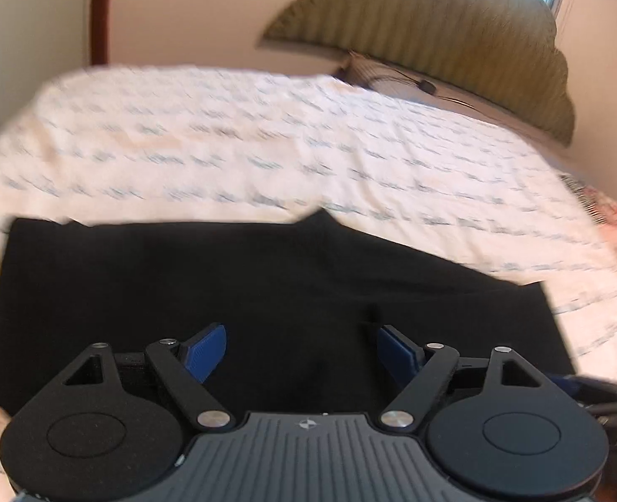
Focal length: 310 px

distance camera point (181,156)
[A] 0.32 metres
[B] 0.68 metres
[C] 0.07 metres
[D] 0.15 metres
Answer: A
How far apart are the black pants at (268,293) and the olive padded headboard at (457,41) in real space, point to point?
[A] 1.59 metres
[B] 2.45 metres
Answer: A
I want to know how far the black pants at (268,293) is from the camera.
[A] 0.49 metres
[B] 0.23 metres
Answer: B
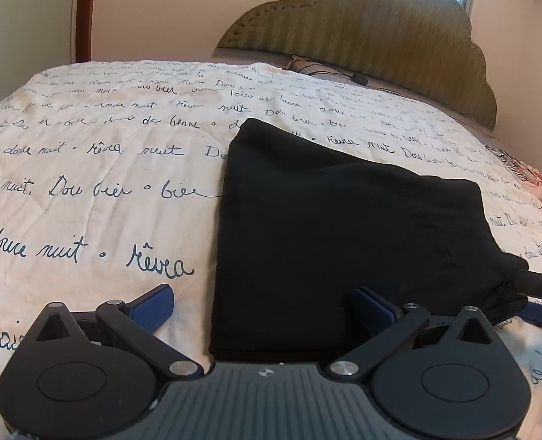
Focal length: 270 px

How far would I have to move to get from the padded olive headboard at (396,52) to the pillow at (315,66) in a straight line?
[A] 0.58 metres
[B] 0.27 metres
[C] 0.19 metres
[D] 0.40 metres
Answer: A
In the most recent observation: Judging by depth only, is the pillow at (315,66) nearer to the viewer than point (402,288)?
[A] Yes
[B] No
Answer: B
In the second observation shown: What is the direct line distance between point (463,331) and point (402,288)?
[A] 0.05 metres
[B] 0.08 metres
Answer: B
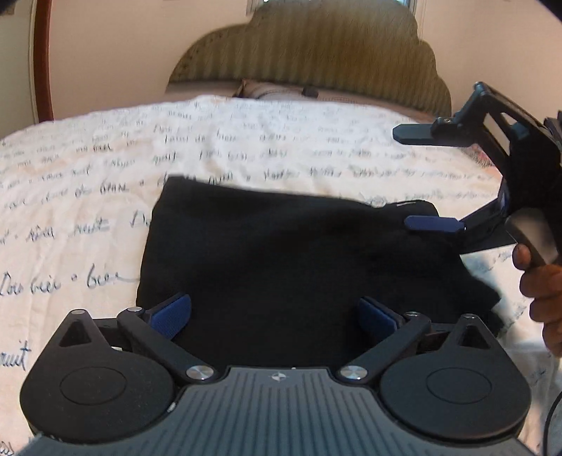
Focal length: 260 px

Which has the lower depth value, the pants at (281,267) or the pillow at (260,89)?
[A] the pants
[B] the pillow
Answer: A
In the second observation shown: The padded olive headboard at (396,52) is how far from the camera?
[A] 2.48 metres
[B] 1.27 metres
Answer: B
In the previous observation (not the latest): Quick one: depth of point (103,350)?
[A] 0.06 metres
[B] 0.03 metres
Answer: A
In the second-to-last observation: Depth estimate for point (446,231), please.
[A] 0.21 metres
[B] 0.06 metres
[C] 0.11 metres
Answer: A
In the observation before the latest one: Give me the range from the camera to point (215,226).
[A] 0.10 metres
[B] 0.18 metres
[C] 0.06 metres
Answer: B
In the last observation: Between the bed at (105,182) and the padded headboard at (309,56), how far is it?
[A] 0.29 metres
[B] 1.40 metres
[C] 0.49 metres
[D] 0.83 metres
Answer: B
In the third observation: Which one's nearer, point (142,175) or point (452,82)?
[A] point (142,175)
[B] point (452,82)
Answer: A
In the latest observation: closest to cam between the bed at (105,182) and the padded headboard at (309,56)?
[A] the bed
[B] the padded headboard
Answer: A
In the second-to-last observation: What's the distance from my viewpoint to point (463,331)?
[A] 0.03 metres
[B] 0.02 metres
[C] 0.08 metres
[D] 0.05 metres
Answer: C
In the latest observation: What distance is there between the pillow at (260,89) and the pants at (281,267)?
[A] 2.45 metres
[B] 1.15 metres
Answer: B
